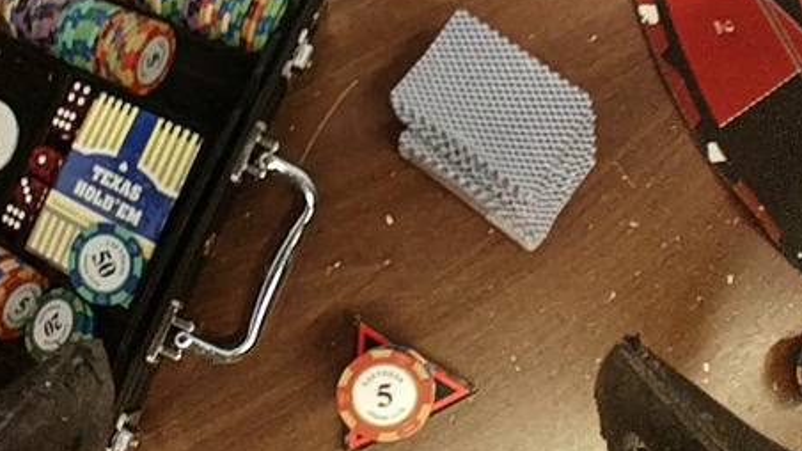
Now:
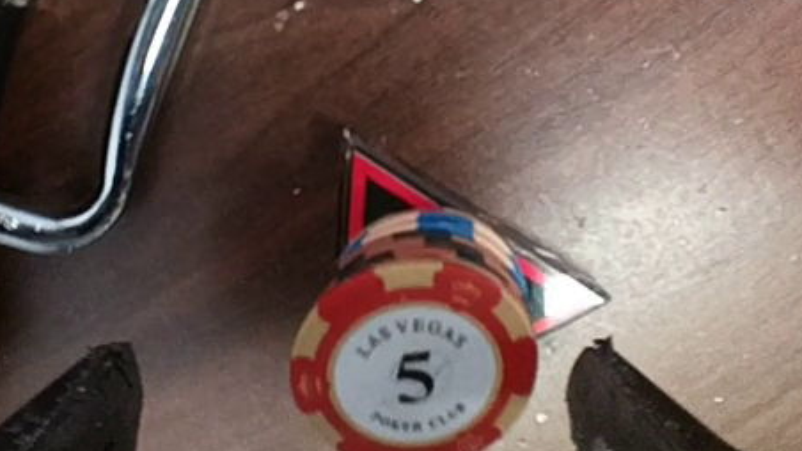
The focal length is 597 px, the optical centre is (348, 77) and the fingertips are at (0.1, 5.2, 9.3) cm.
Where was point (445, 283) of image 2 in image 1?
[394, 356]
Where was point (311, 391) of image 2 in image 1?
[344, 401]
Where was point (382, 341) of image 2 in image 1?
[372, 379]
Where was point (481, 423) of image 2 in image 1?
[411, 416]
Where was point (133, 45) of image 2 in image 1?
[267, 277]
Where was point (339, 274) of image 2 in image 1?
[355, 359]
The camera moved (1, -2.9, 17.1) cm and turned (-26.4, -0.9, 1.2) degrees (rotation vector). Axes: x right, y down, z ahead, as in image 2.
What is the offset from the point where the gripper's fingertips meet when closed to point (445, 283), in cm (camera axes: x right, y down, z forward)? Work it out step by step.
In image 1: (394, 356)
Lens distortion: too large to triangulate
Depth by eye: about 8.4 cm
Right of the camera = (x - centre x) * depth / focal length = (445 - 348) * 8.4 / 597 = 1.4 cm
Down from the camera = (y - centre y) * depth / focal length = (283 - 77) * 8.4 / 597 = 2.9 cm
From the fingertips = (right, down, depth) - fingertips = (1.4, 2.9, 8.4) - (0.1, 5.2, 9.3) = (1.3, -2.3, -0.9) cm
If I closed now, would that point be between the fingertips? no
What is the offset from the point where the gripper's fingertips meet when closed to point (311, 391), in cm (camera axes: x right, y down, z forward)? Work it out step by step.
In image 1: (344, 401)
Lens distortion: too large to triangulate
Depth by eye: about 8.6 cm
Right of the camera: about -0.6 cm
Down from the camera: about 5.0 cm
From the fingertips = (right, down, depth) - fingertips = (-0.6, 5.0, 8.6) - (0.1, 5.2, 9.3) = (-0.7, -0.2, -0.7) cm
If I closed now, would that point be between the fingertips? yes
